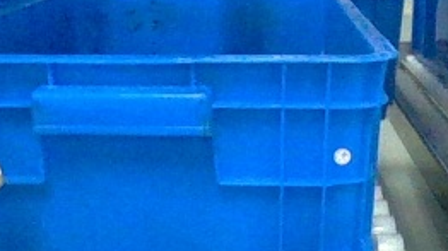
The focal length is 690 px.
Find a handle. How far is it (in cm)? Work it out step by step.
Position in the image: (65, 110)
Edges: (33, 111), (211, 111)
Size in the image = 211 - 33 = 178 px
True size ~ 10.2 cm
Distance from the camera = focal length * true size / size in the image = 690 * 10.2 / 178 = 39.5 cm
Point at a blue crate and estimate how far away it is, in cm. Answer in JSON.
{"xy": [183, 135], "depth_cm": 39.4}
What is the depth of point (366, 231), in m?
0.45
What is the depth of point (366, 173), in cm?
42.6
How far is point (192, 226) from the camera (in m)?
0.44
